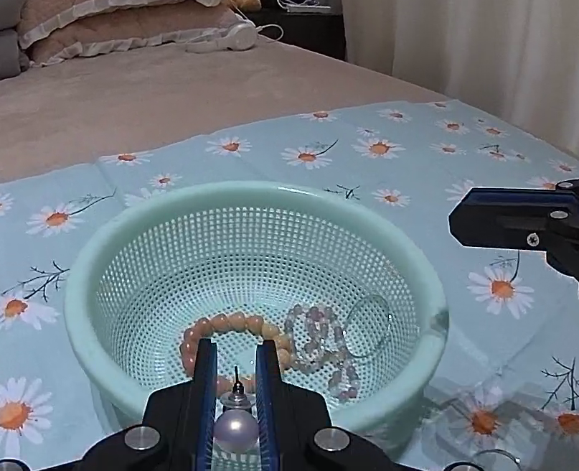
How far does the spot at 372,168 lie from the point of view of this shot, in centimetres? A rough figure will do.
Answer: Roughly 53 centimetres.
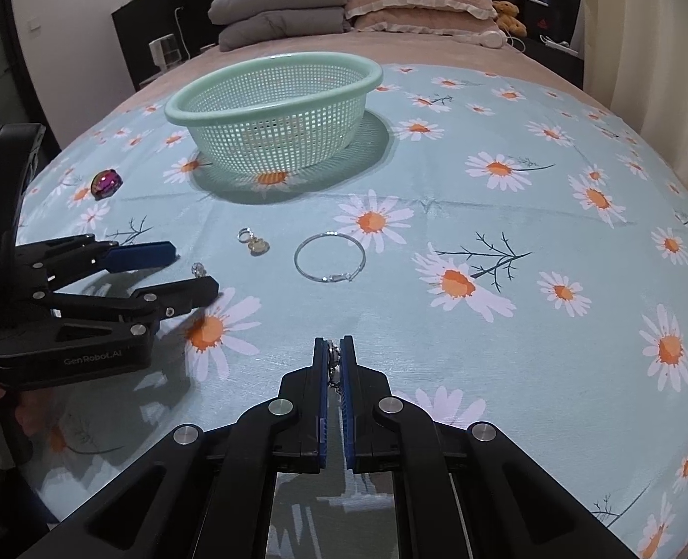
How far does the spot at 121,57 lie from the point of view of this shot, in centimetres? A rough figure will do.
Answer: Roughly 129 centimetres.
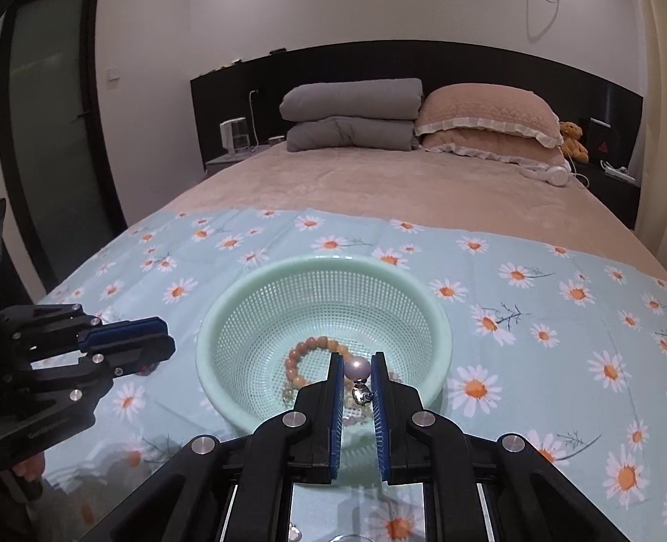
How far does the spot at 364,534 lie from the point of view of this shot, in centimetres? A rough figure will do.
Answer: Roughly 15 centimetres.
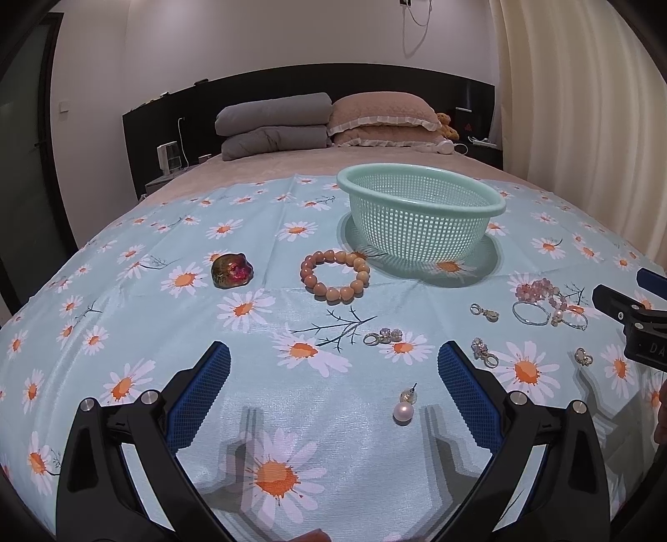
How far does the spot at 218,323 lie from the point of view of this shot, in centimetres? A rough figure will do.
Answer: Roughly 20 centimetres.
